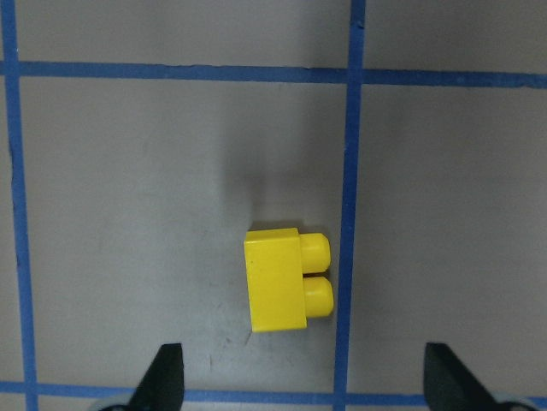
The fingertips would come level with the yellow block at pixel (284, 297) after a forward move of 0.10 metres.
